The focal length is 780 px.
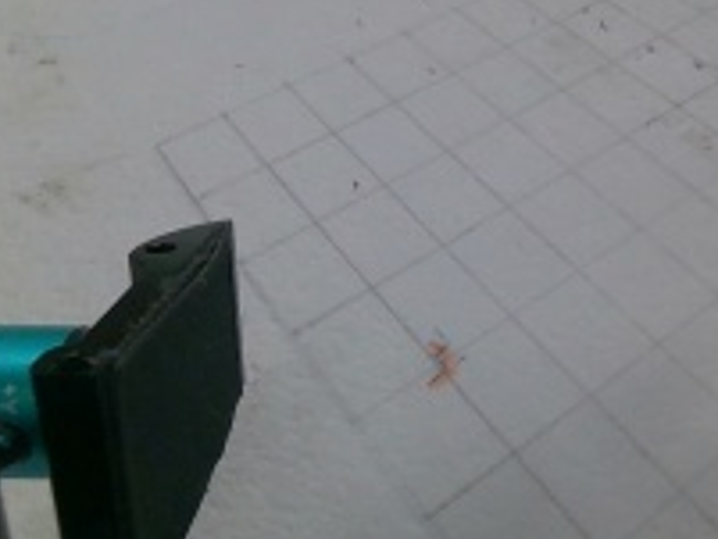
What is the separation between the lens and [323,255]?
0.179m

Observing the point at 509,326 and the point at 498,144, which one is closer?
the point at 509,326

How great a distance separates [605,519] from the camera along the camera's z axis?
0.137m

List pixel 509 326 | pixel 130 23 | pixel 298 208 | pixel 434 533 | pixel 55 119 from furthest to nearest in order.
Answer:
pixel 130 23, pixel 55 119, pixel 298 208, pixel 509 326, pixel 434 533

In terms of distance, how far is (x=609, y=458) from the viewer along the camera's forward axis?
144mm

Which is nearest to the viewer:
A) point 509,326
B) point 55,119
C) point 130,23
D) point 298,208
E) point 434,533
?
point 434,533

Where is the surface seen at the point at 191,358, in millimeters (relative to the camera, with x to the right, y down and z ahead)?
(-18, 10, 88)

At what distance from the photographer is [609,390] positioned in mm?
152

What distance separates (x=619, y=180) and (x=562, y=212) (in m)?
0.019

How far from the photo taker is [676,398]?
0.492 ft

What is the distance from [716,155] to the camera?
0.189 m

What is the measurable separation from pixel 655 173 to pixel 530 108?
3.8cm

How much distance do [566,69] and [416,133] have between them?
5.0 centimetres

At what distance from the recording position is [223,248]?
0.330ft

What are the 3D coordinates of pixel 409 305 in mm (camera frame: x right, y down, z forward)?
(11, 8, 169)

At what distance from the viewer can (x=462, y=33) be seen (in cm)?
22.7

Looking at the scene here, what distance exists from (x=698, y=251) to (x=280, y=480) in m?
0.104

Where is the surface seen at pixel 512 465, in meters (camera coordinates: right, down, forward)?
(0.029, 0.037, 0.145)

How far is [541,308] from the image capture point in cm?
16.6

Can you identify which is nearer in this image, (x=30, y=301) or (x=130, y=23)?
(x=30, y=301)

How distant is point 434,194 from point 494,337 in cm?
4.3

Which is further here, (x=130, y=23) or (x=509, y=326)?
(x=130, y=23)
